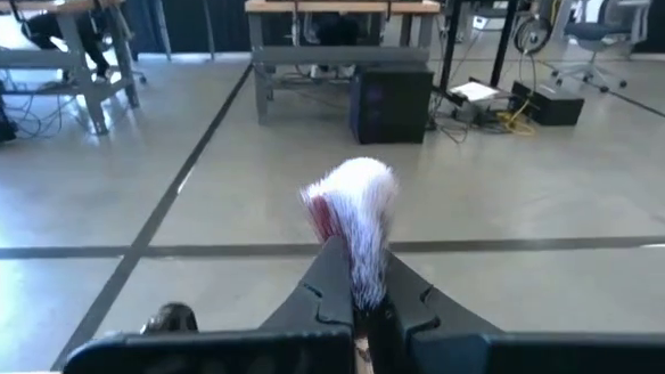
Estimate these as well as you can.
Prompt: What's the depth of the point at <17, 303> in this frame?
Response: 4.2 feet

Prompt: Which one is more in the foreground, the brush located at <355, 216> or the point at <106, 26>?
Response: The brush located at <355, 216>

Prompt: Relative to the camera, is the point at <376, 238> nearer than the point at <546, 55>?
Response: Yes

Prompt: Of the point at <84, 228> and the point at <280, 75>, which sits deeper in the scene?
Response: The point at <280, 75>

